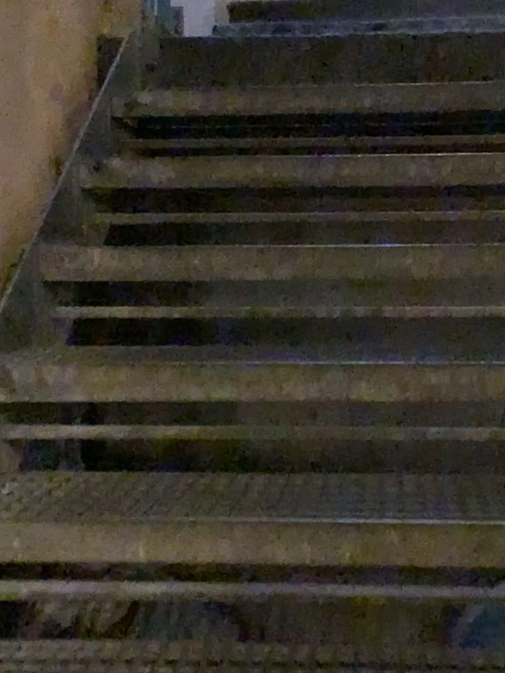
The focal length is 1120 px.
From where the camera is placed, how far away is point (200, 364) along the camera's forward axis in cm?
175

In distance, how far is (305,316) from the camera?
1.94 meters

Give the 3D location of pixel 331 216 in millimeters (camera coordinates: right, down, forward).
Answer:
(153, -229, 2154)

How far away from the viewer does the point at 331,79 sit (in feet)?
9.38

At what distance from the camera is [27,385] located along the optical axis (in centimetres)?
174

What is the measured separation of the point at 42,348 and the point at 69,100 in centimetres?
90

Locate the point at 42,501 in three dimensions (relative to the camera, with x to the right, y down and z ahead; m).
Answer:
(-0.29, 0.23, 1.55)

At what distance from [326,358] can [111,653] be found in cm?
61

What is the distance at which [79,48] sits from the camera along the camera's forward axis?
2.69 m

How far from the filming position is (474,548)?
141cm

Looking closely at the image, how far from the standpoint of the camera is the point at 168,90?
2.82 m

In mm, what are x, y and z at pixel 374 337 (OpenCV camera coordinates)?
(209, 2, 1914)

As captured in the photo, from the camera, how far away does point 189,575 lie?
1444 millimetres

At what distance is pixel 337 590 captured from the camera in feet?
4.68
